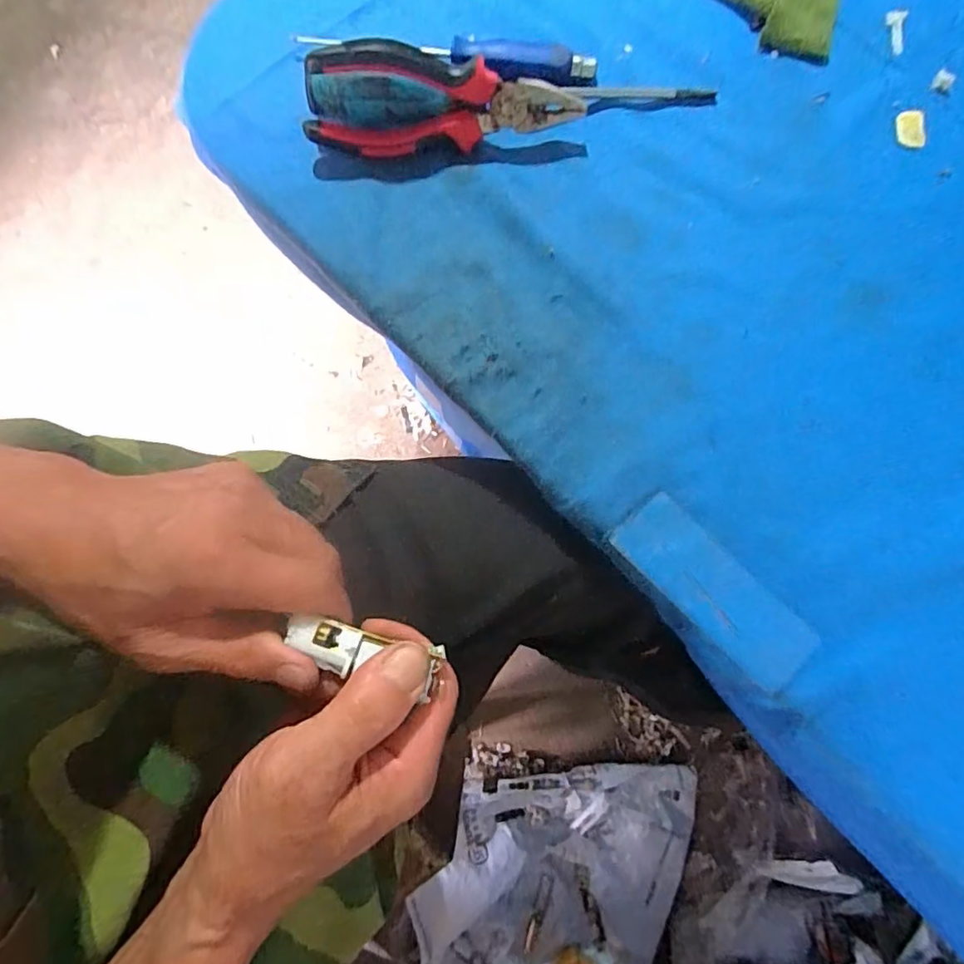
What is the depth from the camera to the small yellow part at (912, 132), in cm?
36.3
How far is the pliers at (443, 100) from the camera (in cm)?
34.4
